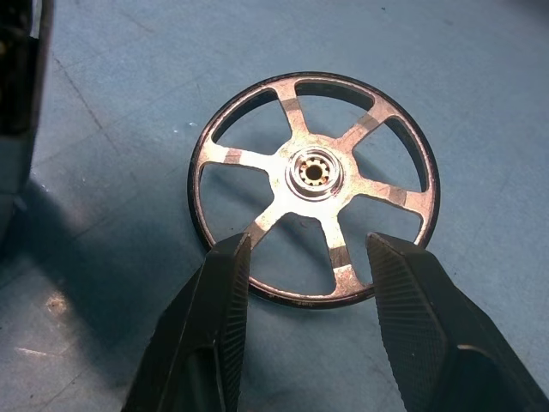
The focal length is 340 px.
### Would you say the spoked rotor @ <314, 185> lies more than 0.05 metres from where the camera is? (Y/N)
Y

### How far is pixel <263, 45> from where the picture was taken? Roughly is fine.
0.21 metres

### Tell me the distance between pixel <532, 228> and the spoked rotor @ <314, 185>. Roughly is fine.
0.14 metres

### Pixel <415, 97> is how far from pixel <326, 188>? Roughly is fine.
0.14 metres

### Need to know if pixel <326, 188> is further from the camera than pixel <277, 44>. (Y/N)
N

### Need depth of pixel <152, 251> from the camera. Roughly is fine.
0.13 metres

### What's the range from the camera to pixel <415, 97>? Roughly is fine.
0.22 metres

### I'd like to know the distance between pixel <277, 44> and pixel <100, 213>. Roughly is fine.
0.15 metres

